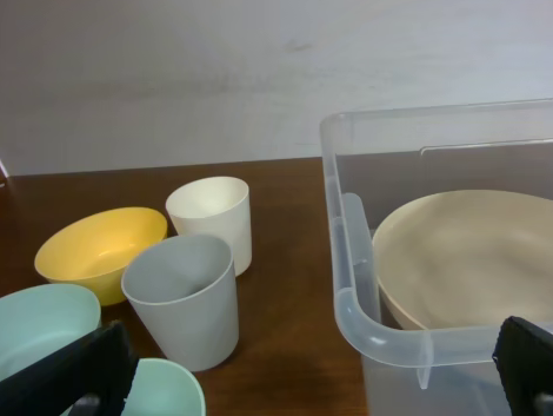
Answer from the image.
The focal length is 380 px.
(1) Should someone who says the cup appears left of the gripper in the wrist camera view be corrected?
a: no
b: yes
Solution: a
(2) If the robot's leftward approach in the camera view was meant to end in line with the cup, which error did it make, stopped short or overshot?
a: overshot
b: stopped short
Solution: b
